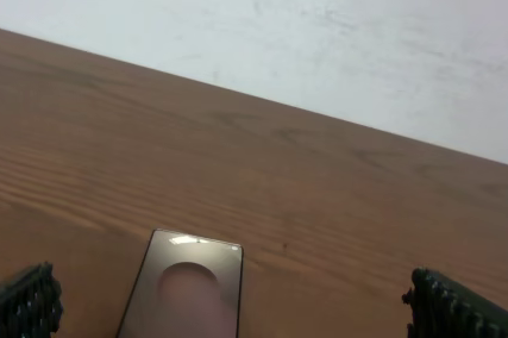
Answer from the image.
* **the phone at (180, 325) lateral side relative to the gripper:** left
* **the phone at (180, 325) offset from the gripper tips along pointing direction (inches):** 4.5
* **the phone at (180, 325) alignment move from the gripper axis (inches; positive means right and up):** [-1.7, -5.9]
